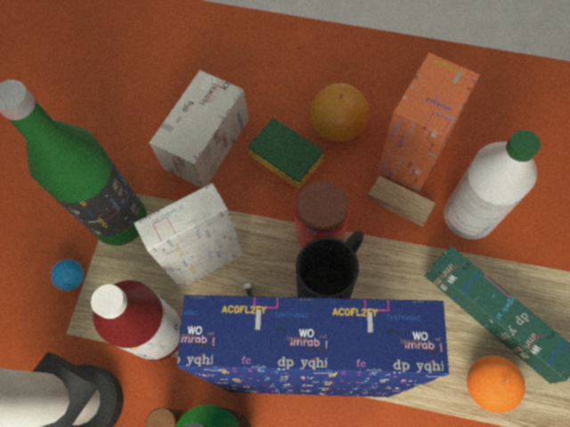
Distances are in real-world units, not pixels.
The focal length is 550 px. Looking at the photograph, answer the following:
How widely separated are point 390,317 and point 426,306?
2.7 cm

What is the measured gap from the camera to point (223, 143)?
2.455 ft

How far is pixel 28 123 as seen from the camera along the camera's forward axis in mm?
488

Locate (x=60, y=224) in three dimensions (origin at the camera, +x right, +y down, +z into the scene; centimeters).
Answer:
(-30.8, 1.5, 75.0)

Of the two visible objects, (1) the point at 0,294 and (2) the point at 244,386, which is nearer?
(2) the point at 244,386

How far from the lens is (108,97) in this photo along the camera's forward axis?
82.3 cm

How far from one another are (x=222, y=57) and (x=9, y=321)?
0.479m

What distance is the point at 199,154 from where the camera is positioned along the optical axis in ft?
2.277

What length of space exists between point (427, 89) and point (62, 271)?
492 mm

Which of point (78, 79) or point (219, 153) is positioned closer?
point (219, 153)

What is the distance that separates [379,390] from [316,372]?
0.176 metres

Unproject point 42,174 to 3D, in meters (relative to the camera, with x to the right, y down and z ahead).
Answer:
(-0.244, -0.039, 0.550)

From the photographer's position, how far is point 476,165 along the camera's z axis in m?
0.604

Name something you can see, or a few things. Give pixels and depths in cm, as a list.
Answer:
- mug (328,267): 71.0 cm
- sponge (286,153): 74.5 cm
- box (191,236): 58.6 cm

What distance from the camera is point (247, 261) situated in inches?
28.38

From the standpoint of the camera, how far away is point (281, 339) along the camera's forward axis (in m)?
0.388

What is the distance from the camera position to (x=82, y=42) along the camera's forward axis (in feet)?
2.829

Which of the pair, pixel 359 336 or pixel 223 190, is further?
pixel 223 190
